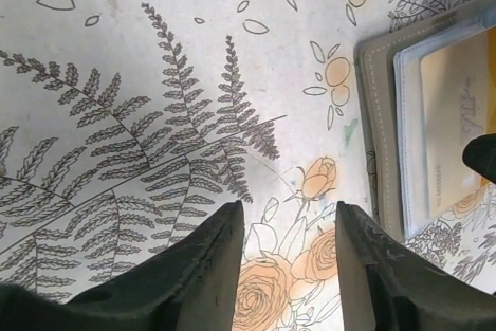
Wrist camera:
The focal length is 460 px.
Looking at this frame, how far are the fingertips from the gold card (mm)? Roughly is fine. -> 113 millimeters.
